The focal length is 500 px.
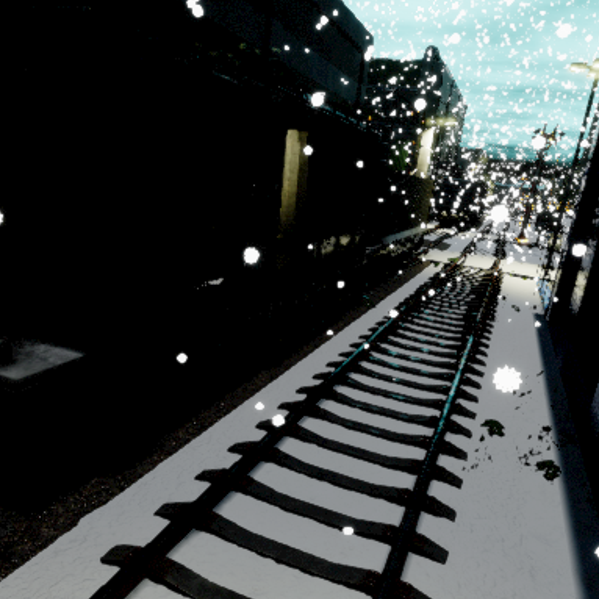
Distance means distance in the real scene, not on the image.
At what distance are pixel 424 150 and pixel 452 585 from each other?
4977cm

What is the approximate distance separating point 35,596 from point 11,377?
1985 mm

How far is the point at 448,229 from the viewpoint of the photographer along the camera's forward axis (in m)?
50.6

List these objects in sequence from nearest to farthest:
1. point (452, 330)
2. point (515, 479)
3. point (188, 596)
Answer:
point (188, 596) → point (515, 479) → point (452, 330)

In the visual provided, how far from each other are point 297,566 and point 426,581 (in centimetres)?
127

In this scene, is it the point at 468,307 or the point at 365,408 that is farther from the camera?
the point at 468,307

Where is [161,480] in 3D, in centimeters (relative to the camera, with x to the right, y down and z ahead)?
(-167, 224, 603)

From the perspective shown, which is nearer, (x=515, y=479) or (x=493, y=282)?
(x=515, y=479)

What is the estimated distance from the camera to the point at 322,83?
920 inches

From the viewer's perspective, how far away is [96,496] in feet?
18.5

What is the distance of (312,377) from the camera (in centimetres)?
942

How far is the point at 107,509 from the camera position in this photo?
5492mm

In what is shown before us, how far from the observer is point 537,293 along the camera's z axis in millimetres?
21652

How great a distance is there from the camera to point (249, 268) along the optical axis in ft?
28.6

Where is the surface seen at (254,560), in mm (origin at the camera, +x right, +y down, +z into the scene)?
(-439, 2590, 4760)

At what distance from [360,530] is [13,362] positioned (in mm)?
4057

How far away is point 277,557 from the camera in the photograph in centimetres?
476

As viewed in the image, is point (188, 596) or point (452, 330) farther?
point (452, 330)

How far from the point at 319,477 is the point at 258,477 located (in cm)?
77

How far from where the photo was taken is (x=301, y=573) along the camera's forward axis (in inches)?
183

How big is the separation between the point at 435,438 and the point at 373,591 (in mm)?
2936

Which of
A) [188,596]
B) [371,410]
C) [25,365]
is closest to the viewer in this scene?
[188,596]

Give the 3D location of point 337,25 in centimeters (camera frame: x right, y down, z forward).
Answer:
(173, -1192, 2311)
